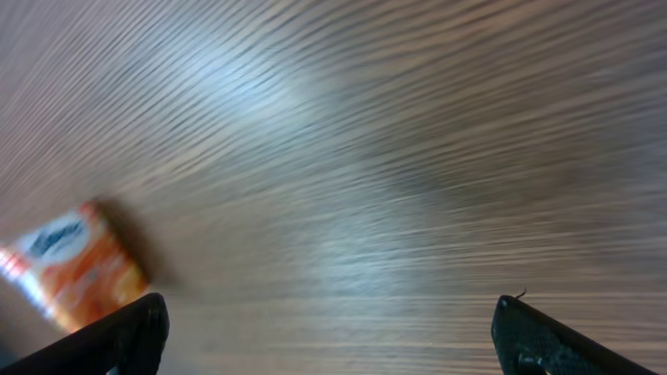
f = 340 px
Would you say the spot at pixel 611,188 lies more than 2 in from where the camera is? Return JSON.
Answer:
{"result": true}
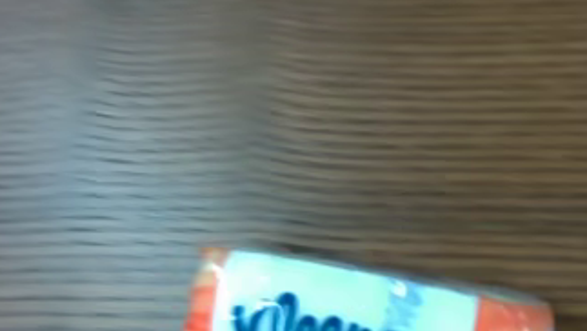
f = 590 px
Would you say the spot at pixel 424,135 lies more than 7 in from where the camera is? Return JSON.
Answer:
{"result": false}
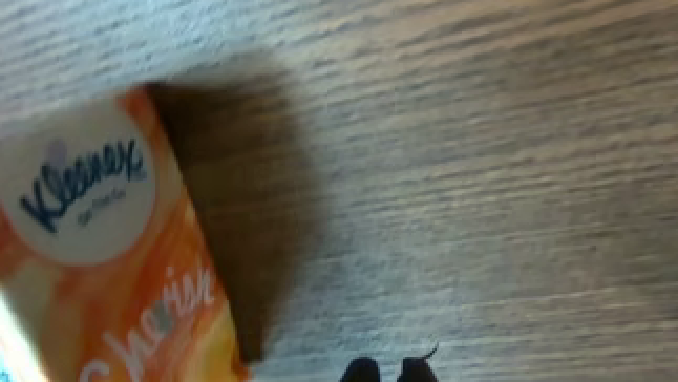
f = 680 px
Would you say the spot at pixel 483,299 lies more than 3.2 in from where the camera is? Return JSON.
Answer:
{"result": true}
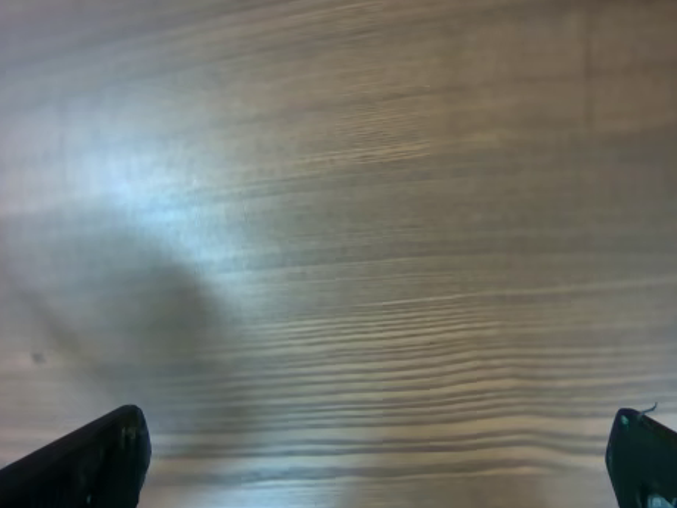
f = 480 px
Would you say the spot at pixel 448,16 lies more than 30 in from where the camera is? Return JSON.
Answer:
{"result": false}
